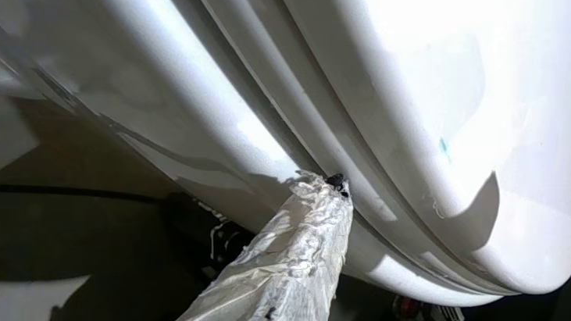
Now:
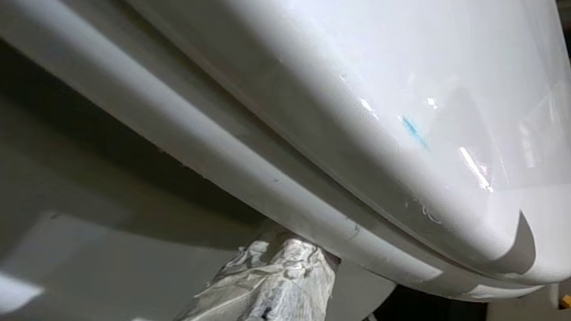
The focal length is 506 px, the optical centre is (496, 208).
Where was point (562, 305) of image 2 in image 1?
out of view
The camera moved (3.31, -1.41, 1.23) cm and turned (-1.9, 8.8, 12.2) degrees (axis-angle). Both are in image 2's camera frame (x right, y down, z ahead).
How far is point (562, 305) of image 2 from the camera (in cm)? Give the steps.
Same point in image 1: out of view, so can't triangulate
Estimated depth ≈ 33.2 cm
